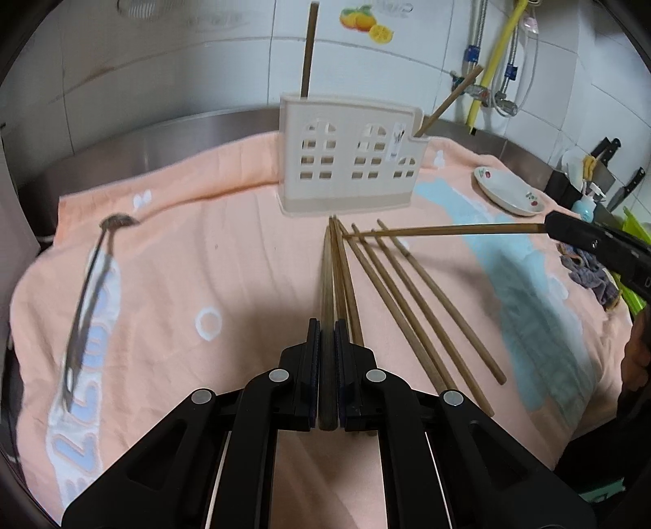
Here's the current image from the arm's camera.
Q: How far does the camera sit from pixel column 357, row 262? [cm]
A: 25.5 centimeters.
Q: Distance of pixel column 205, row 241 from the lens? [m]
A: 0.249 meters.
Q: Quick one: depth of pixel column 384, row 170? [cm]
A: 29.4 centimeters.
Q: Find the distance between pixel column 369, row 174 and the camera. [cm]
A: 29.1 centimeters.
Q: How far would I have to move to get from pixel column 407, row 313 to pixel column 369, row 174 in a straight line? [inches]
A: 6.8 inches.
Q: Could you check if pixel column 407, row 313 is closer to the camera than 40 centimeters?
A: Yes.
